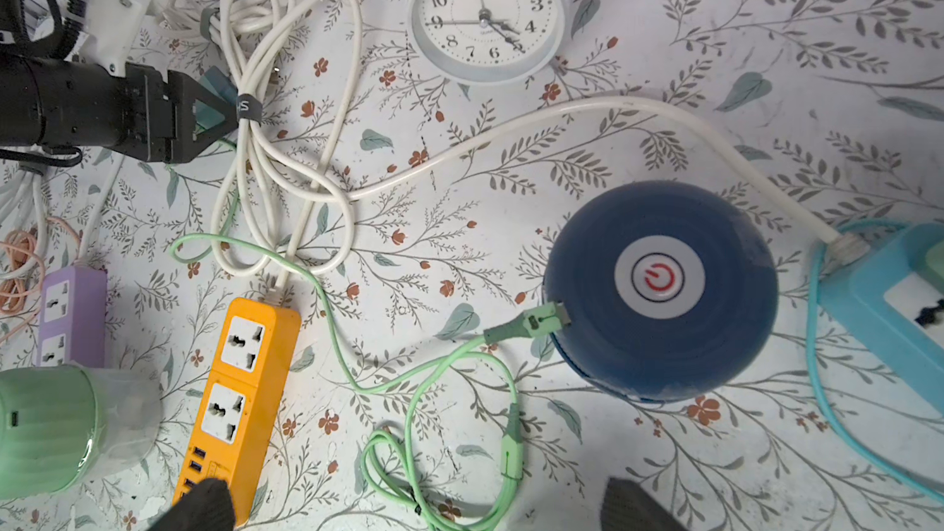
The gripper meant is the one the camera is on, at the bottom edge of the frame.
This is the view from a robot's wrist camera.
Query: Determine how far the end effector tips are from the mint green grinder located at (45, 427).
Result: 33.3 centimeters
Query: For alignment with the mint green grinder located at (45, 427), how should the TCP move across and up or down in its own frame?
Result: left: 26.2 centimeters, then down: 13.8 centimeters
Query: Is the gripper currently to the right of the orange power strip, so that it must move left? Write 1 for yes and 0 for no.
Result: 1
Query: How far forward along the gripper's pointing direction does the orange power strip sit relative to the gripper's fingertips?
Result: 18.0 centimeters
